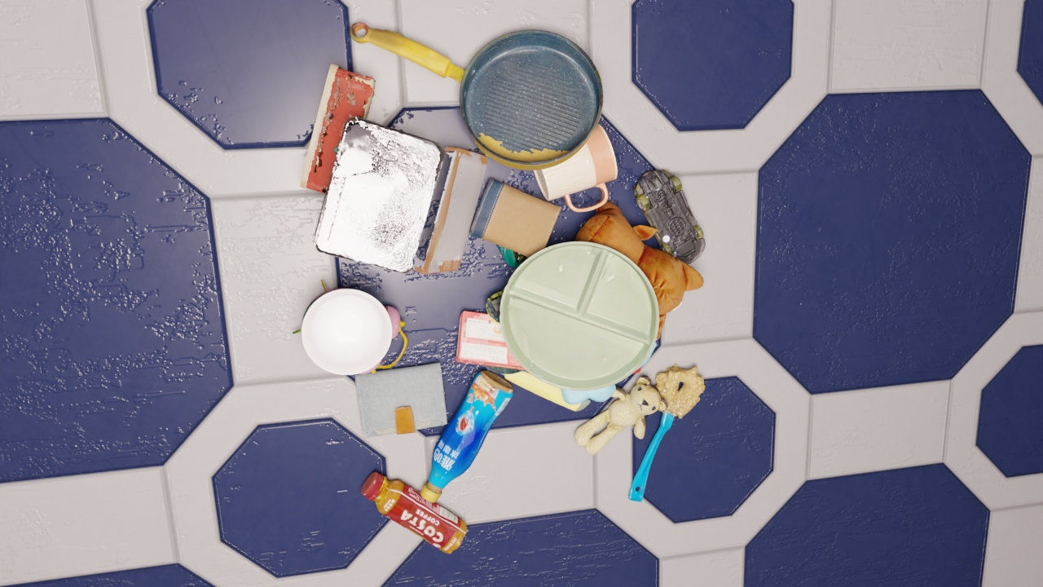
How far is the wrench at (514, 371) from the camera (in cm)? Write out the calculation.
Edge pixels: (489, 370), (638, 372)
Physical span across the line of sight ≈ 23.6 cm
Span in pixels = sqrt((638 - 489)^2 + (372 - 370)^2) = 149 px
Focal length ≈ 750 px
Depth = focal length * physical span / span in pixels = 750 * 23.6 / 149 = 118.8 cm
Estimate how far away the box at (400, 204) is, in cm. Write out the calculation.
Edge pixels: (329, 181), (471, 222)
Physical span across the line of sight ≈ 19.7 cm
Span in pixels = sqrt((471 - 329)^2 + (222 - 181)^2) = 148 px
Depth = focal length * physical span / span in pixels = 750 * 19.7 / 148 = 99.8 cm
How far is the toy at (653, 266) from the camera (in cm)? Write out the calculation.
Edge pixels: (591, 216), (680, 303)
Physical span across the line of sight ≈ 18.8 cm
Span in pixels = sqrt((680 - 591)^2 + (303 - 216)^2) = 124 px
Depth = focal length * physical span / span in pixels = 750 * 18.8 / 124 = 113.7 cm
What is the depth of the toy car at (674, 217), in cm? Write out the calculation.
Edge pixels: (649, 171), (690, 263)
Physical span across the line of sight ≈ 15.7 cm
Span in pixels = sqrt((690 - 649)^2 + (263 - 171)^2) = 101 px
Depth = focal length * physical span / span in pixels = 750 * 15.7 / 101 = 116.6 cm
